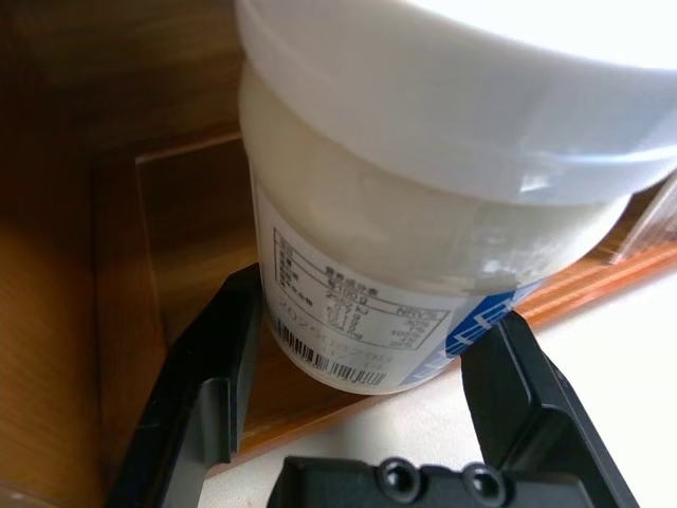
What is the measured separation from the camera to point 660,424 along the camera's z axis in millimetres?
129

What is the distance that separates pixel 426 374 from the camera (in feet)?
0.280

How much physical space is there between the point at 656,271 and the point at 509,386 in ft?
0.391

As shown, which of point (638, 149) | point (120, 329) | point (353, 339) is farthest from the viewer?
point (120, 329)

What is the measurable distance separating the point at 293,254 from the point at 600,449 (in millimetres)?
57

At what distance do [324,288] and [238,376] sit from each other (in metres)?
0.023

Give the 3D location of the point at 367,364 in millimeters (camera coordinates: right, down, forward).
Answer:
(5, 20, 77)

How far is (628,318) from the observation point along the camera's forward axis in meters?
0.150

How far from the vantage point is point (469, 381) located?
91 millimetres

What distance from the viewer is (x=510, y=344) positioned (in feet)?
0.258

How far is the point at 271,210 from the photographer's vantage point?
0.201ft

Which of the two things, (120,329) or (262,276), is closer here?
(262,276)

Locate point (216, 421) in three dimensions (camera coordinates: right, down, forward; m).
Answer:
(-0.021, 0.029, 0.073)

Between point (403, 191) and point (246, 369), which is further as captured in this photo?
point (246, 369)

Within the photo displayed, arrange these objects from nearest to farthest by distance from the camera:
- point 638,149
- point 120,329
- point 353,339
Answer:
point 638,149
point 353,339
point 120,329

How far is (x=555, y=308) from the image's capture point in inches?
5.66

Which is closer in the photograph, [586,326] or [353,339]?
[353,339]

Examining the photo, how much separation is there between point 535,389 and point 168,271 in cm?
12.3

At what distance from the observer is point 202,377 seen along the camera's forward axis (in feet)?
0.224

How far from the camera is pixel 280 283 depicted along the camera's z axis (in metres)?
0.071

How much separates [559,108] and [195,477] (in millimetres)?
74

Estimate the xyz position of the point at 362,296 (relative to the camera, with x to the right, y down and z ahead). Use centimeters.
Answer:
(0.3, 0.6, 6.1)
